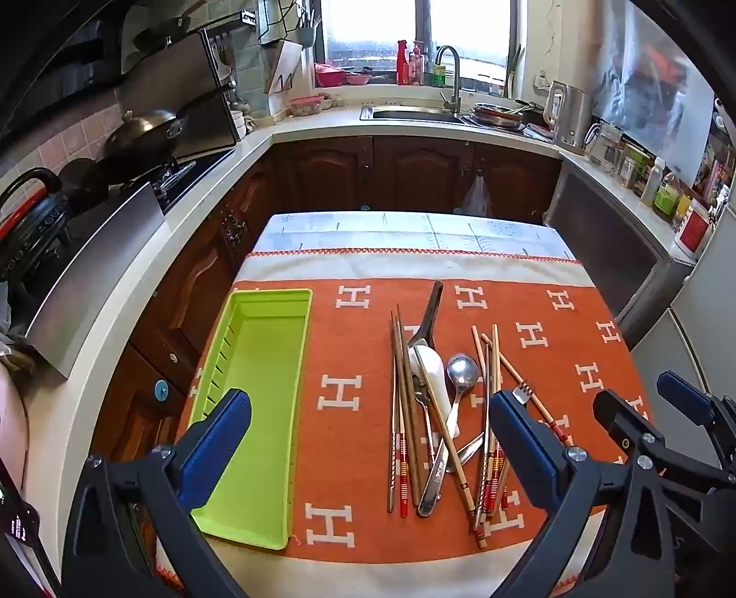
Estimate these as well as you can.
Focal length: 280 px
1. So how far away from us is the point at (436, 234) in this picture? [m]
0.518 metres
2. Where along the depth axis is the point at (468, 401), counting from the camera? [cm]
29.9 centimetres
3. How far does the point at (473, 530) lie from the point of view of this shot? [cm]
20.3 centimetres
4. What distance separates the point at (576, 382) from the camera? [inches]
11.8 inches
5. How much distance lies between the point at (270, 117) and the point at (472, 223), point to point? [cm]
90.1 centimetres
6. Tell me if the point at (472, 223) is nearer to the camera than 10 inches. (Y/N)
N
